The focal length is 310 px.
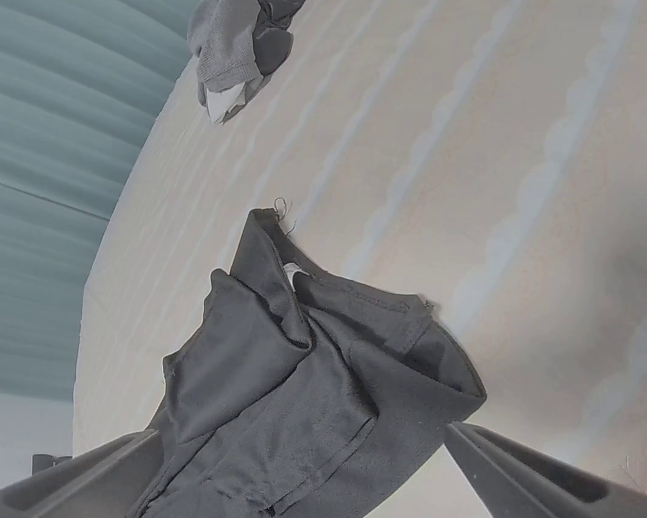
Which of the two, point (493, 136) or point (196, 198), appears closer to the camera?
point (493, 136)

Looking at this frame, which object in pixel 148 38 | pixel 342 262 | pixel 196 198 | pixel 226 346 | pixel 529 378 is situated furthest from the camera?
pixel 148 38

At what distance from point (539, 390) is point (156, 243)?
570 millimetres

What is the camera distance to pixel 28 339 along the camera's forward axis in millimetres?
1472

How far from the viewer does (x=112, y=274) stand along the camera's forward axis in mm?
781

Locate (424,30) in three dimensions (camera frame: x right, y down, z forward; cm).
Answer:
(8.3, -18.2, 21.6)

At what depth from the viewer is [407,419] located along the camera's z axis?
0.134 meters

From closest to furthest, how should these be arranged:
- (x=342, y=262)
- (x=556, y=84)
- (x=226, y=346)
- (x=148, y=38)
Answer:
(x=556, y=84) < (x=342, y=262) < (x=226, y=346) < (x=148, y=38)

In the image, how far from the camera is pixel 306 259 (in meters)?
0.231

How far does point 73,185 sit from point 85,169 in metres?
0.106

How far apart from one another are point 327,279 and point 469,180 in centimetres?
10.6

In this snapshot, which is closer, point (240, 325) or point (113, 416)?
point (240, 325)

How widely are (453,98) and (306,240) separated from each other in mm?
142

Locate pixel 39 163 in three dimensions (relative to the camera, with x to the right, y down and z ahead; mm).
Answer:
(-1354, -486, 1134)

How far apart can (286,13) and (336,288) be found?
1.480 ft

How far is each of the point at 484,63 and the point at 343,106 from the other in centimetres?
12.0

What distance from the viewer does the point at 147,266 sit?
52.0cm

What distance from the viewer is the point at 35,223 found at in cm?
124.2

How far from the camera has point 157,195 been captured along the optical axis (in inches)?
24.76

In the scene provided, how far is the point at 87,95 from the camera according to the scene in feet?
3.687

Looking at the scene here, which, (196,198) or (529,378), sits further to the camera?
(196,198)

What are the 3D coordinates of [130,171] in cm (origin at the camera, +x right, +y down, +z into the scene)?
(-97.8, -46.0, 140.9)

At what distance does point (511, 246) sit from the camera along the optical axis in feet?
0.448
